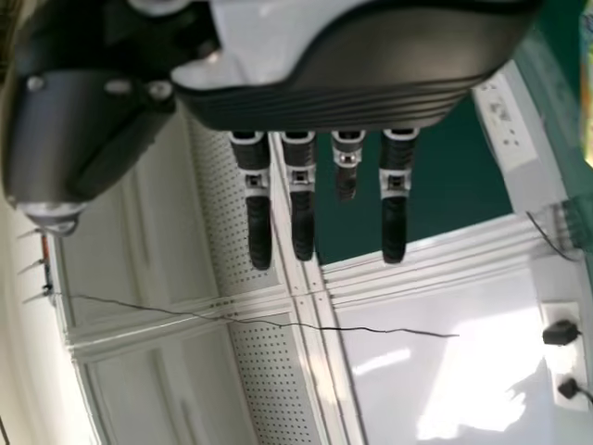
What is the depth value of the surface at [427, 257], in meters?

It's about 0.726 meters away.

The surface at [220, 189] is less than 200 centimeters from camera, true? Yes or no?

Yes.

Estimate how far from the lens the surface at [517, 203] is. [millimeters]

Close to 607 millimeters.

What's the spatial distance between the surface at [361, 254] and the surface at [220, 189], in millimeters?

Around 504 millimeters.

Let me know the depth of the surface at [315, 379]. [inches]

The depth is 34.2 inches.

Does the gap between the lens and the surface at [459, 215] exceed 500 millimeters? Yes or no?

Yes.

